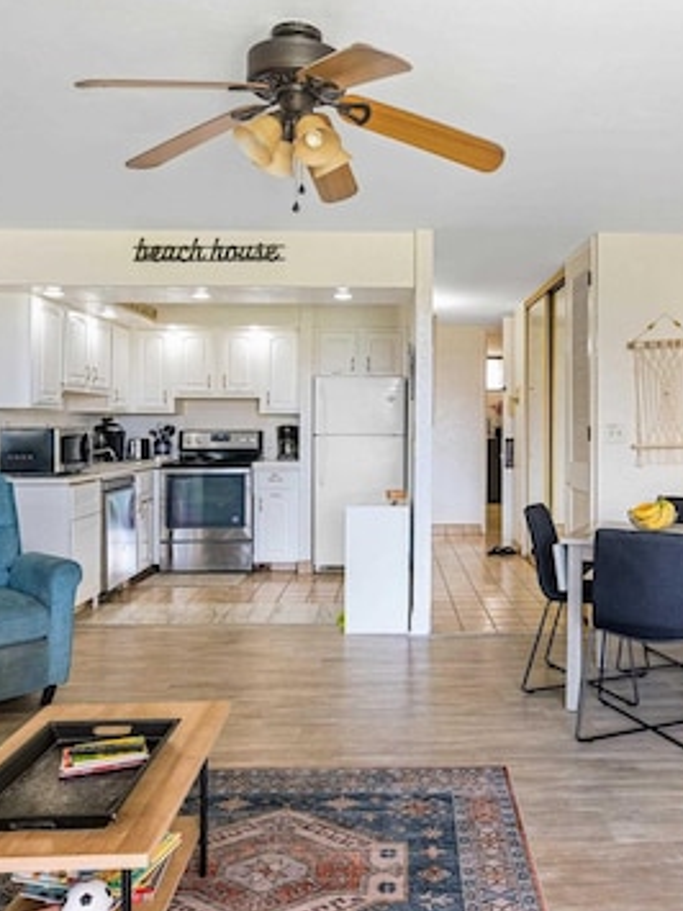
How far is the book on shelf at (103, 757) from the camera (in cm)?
200.4
